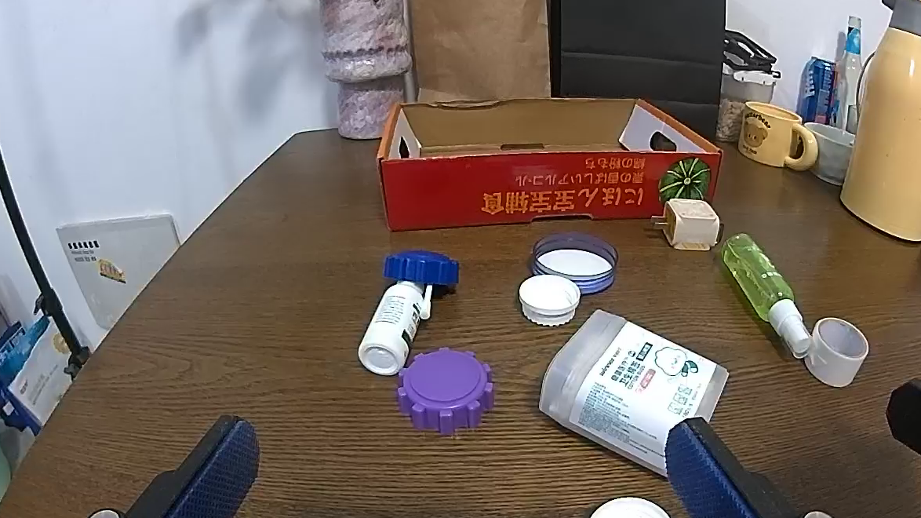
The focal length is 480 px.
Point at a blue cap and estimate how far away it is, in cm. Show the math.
Position in the image: (422, 267)
Endpoints: (384, 262), (458, 271)
Apparent size = sqrt((458 - 384)^2 + (271 - 262)^2) = 75 px
Real size: about 5.2 cm
Depth = focal length * real size / apparent size = 480 * 5.2 / 75 = 33.3 cm
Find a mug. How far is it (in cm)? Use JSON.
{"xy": [770, 129], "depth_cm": 56.5}
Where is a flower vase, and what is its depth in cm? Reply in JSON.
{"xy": [361, 16], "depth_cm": 58.1}
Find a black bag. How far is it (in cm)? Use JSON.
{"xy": [635, 19], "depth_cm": 57.7}
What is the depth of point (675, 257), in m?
0.386
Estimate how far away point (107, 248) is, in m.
0.937
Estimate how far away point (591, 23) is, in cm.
58.7
